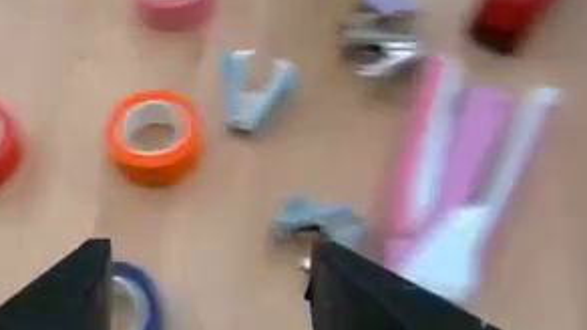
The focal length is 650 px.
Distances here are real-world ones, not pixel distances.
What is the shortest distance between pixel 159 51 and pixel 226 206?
0.138 meters

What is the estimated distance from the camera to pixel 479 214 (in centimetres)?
37.8

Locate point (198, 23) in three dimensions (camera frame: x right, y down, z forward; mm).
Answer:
(-72, -107, 486)

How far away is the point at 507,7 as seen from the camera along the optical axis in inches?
18.30

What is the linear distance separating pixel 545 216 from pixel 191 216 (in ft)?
0.693

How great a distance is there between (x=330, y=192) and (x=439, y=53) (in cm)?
13.9

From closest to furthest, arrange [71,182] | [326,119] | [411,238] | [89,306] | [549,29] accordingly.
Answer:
[89,306] → [411,238] → [71,182] → [326,119] → [549,29]

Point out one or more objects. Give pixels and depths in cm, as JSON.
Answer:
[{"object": "blue-purple roll", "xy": [131, 310], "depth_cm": 36.8}]

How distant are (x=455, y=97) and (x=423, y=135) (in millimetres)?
42

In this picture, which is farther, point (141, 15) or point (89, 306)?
point (141, 15)

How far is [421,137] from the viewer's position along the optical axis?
41.0 centimetres

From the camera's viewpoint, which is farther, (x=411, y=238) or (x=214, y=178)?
(x=214, y=178)

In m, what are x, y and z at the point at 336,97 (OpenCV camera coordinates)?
(0.027, -0.046, 0.462)

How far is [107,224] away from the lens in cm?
39.8

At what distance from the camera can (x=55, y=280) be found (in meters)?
0.082

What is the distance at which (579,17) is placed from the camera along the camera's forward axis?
0.513m

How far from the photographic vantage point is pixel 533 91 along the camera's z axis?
47.6 centimetres

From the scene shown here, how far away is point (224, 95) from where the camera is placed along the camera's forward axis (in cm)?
45.7
